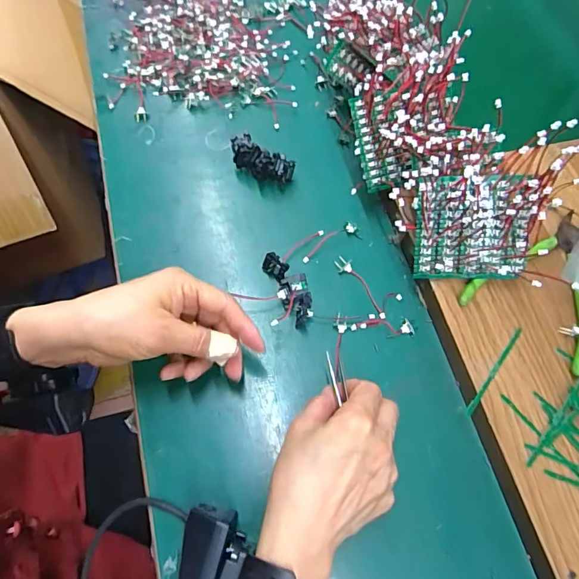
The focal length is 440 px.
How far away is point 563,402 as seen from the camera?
0.33m

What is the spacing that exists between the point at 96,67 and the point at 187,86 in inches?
4.34

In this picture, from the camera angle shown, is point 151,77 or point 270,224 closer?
point 270,224

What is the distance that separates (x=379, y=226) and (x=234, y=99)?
21.4 centimetres

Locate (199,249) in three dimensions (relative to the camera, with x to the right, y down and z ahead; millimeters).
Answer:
(-83, -37, 407)

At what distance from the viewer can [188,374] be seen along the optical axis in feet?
1.04

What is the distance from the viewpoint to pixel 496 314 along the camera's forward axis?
14.11 inches

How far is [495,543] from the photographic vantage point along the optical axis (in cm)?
31.0

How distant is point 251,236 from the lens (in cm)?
41.0

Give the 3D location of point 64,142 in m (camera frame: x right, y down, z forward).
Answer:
(-0.361, -0.235, 0.702)

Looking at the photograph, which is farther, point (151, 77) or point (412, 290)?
point (151, 77)

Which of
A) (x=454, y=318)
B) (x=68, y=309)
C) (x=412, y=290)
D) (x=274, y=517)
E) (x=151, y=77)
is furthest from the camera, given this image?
(x=151, y=77)

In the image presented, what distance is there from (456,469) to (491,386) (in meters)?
0.07

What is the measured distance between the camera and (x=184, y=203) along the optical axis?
421 mm

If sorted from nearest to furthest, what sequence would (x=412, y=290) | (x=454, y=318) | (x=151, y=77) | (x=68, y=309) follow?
(x=68, y=309)
(x=454, y=318)
(x=412, y=290)
(x=151, y=77)

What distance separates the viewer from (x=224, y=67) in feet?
1.59

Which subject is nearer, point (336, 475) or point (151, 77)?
point (336, 475)

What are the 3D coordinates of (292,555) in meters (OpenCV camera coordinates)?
(0.002, 0.150, 0.248)

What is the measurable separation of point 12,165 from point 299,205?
0.34 metres

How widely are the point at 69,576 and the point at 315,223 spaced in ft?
1.19

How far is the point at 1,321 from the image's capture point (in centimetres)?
29.5

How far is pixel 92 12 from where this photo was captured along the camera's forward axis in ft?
1.74

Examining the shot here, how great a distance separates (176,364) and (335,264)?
6.51 inches
